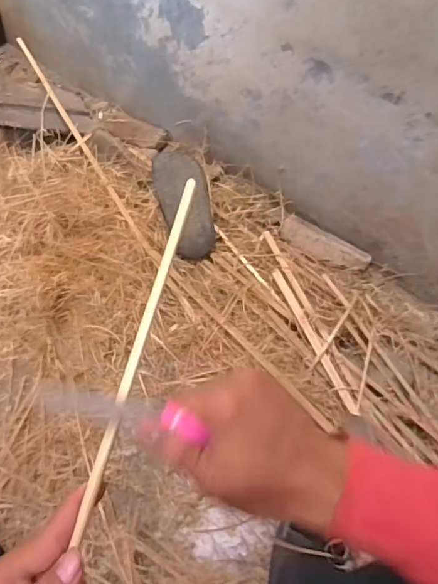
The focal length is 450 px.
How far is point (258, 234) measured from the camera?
3.590ft

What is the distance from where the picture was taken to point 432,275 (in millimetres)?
1061

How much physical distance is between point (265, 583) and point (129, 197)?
0.784 metres

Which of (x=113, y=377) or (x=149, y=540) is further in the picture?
(x=113, y=377)

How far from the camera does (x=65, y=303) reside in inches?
37.78

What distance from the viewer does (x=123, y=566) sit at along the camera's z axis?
27.84 inches

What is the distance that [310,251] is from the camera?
111.5 cm

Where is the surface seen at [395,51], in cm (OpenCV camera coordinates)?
(29.1, -41.4, 78.3)

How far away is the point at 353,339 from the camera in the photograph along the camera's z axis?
3.202 feet

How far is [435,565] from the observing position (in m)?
0.311

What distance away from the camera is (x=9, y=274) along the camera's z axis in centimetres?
90.0

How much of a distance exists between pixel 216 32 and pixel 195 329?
2.110 feet

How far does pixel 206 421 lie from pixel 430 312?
907 millimetres

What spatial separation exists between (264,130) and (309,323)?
0.450 metres

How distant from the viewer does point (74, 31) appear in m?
1.174

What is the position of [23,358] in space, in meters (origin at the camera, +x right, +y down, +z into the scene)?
(-0.401, 0.130, 0.893)

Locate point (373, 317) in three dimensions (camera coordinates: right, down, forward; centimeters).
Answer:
(30.4, 4.1, 101.9)

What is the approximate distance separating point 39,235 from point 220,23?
60.1 centimetres

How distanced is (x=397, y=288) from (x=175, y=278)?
0.510 metres
